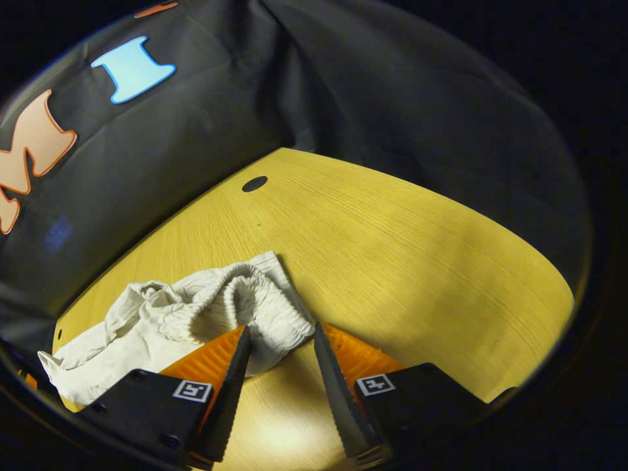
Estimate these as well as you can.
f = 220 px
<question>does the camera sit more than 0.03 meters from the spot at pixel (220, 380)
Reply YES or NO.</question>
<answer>YES</answer>
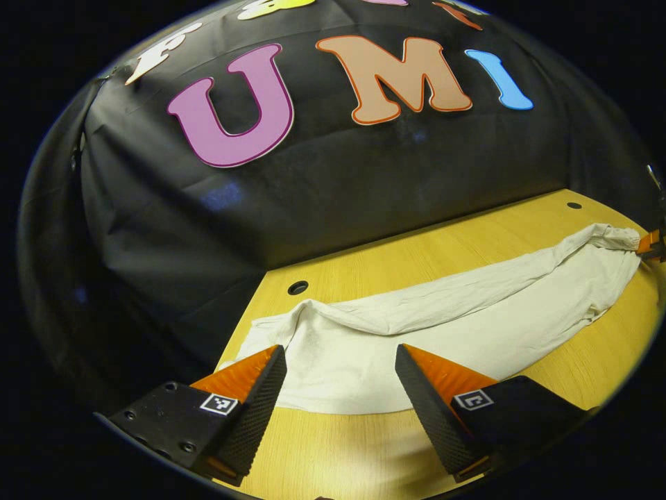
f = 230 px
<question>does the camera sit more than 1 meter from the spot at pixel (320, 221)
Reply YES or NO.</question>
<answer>NO</answer>
